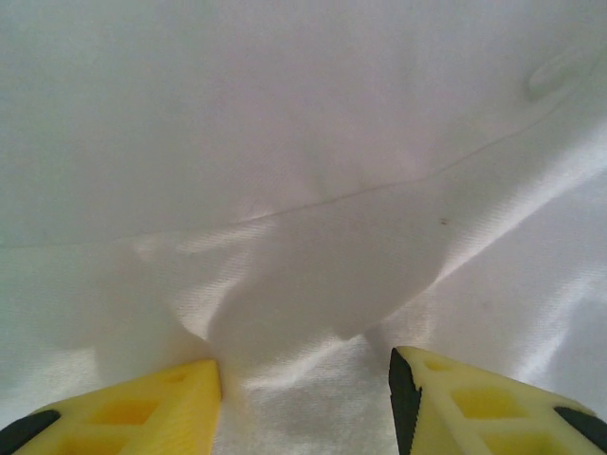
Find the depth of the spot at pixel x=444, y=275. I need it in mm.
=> The camera is 94 millimeters from the spot at pixel x=444, y=275.
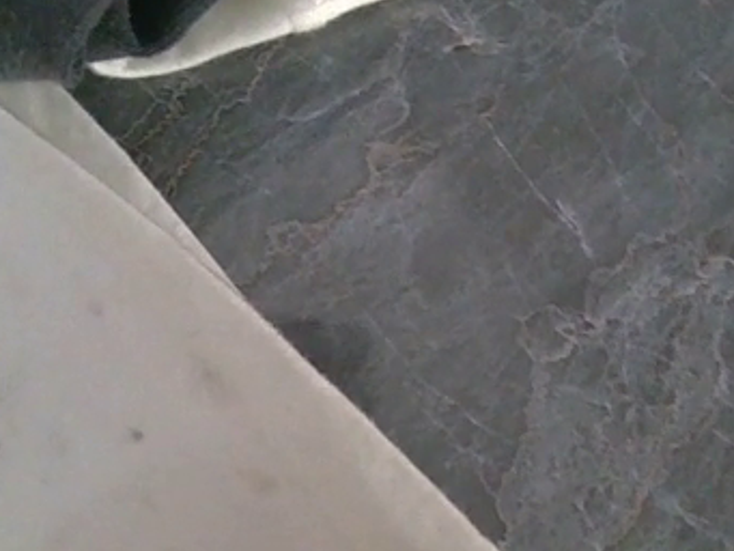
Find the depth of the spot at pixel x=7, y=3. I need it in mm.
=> The camera is 110 millimeters from the spot at pixel x=7, y=3.
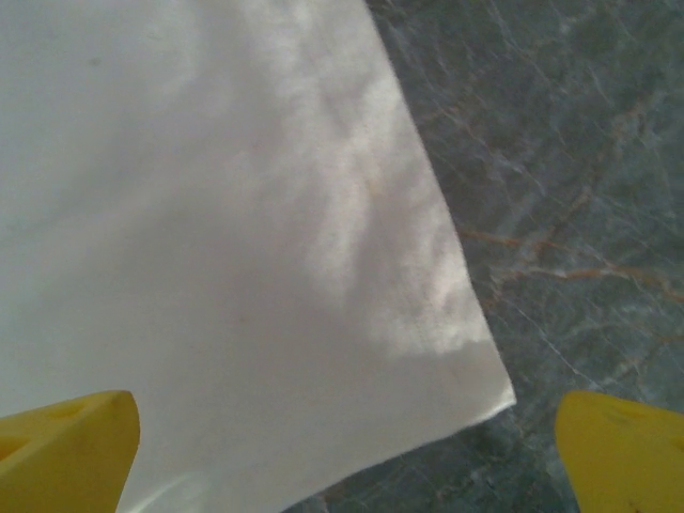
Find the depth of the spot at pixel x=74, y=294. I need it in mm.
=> The camera is 132 millimeters from the spot at pixel x=74, y=294.
